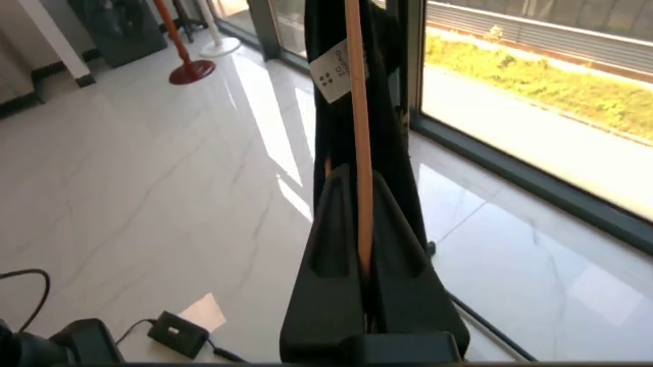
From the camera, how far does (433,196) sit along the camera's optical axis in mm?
1105

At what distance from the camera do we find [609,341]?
0.750 meters

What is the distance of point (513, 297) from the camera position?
0.858m

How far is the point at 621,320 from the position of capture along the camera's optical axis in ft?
2.511

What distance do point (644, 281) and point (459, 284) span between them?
0.427m

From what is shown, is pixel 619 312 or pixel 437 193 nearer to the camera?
pixel 619 312

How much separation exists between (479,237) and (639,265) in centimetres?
37.1

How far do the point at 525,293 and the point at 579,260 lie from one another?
0.555 ft

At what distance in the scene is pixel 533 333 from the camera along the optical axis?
79.4 centimetres

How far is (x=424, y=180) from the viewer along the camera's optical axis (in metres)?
1.145

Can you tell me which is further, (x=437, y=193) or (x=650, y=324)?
(x=437, y=193)

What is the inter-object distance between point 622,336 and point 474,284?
32.2cm

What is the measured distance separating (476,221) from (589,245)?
283 mm

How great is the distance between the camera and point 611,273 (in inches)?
32.50

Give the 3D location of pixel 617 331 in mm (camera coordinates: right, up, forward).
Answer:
(687, -348, 756)

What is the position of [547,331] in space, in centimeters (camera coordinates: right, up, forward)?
(54.6, -36.3, 79.2)

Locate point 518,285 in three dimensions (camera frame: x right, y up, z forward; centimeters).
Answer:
(52.3, -27.5, 87.2)

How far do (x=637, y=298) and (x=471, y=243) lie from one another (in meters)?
0.383

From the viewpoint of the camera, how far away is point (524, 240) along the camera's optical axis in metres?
0.936

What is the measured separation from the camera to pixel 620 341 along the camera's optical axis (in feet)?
2.444

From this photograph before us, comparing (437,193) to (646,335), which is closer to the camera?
(646,335)
